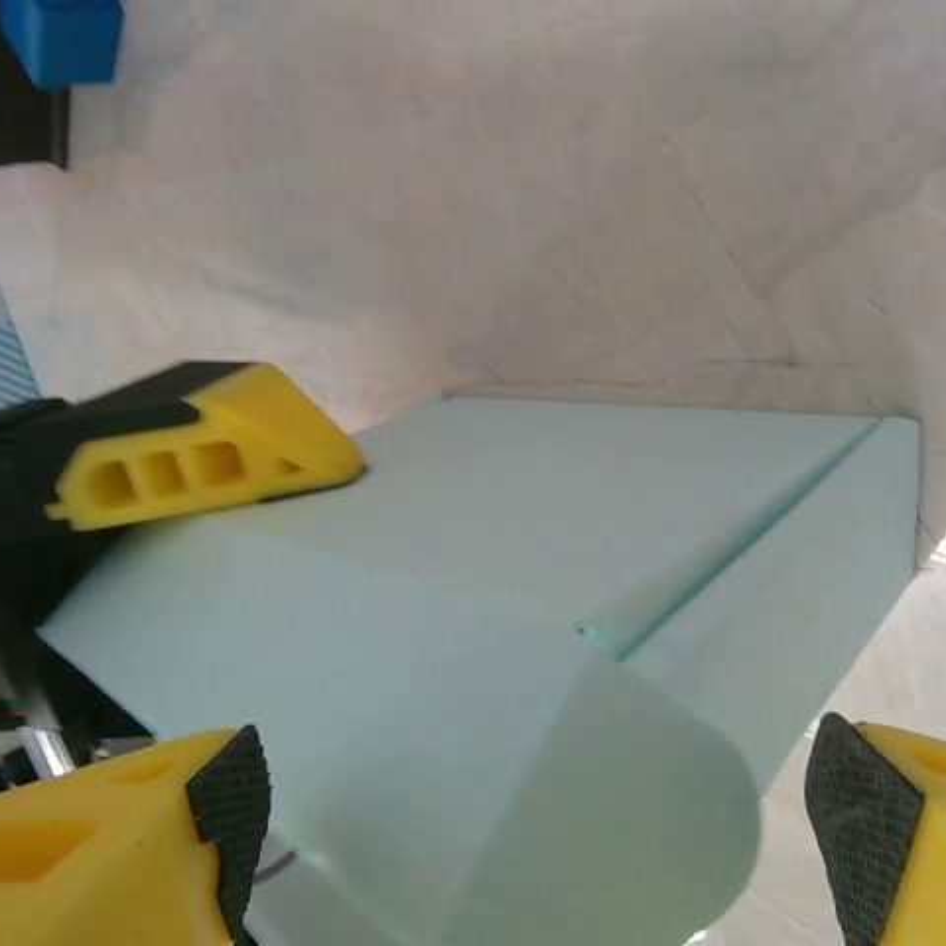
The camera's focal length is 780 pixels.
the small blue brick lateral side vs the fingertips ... left
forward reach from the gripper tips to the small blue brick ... 281 mm
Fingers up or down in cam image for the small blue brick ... up
